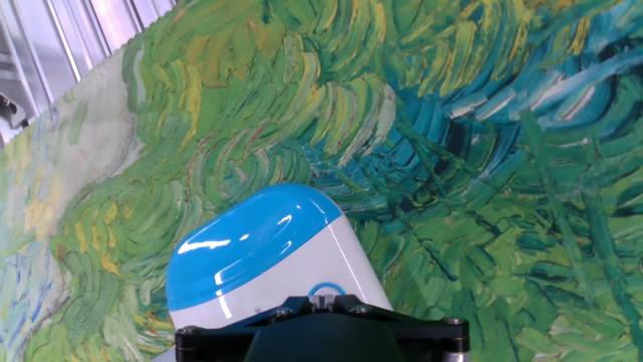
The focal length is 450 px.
Of the surface at (335, 273) and the surface at (177, 279), which has the smaller depth? Answer in a sentence.
It's the surface at (335, 273).
Compare the depth of the surface at (316, 113) and the surface at (509, 310). Which is farther? Tell me briefly.
the surface at (316, 113)
Report the depth value at the surface at (331, 67). Report lengths in cm. Round it. Tell me briefly.
30cm or so.
How far back from the lens is the surface at (117, 206)? Report lengths in cm. Round it. Tell me briefly.
Looks like 38cm.
What's the distance from my viewpoint to the surface at (49, 305)? Report lengths in cm. Round it. Tell me briefly.
Somewhere near 41cm.
Distance from the surface at (335, 273) to the surface at (117, 206)? Report lengths in cm. Round it. Tell me briefly.
Roughly 21cm in a straight line.
So how far is the surface at (331, 67) from the surface at (509, 310)? Report lengths in cm. Round it. Tell me briefly.
Estimated: 19cm.
